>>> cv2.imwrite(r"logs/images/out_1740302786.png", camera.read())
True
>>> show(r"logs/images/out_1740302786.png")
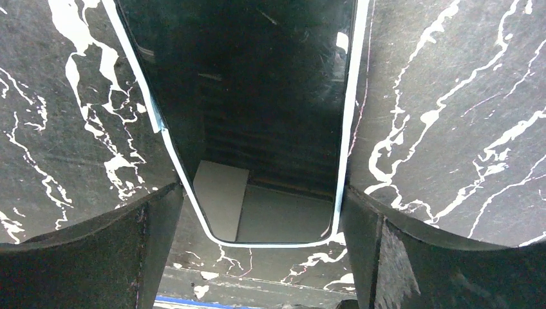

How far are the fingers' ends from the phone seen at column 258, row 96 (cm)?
5.6 cm
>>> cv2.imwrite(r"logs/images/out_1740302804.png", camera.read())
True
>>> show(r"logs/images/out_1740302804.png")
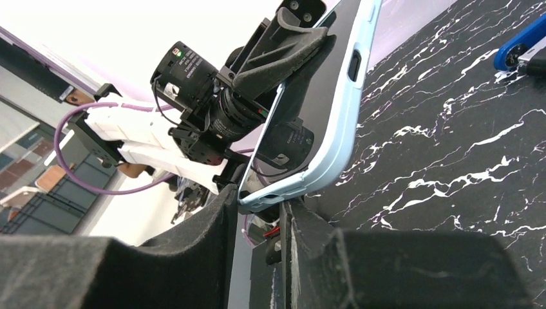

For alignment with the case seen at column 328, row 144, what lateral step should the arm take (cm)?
right: 2.6 cm
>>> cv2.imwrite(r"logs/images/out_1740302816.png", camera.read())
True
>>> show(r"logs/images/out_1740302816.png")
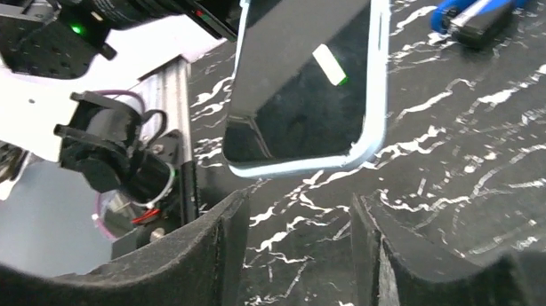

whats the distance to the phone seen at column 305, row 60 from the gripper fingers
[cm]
5.7 cm
